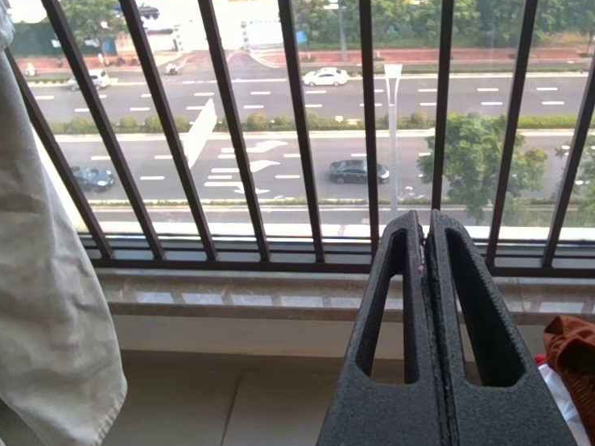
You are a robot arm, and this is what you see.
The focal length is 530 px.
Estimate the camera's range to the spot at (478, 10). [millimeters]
about 802 millimeters

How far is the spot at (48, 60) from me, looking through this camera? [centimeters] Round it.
about 101 centimeters

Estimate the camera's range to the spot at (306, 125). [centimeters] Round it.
about 97 centimeters

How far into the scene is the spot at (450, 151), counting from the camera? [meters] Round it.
about 0.99 meters

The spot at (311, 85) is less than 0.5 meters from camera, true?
no

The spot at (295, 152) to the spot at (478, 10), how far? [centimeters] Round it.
about 42 centimeters

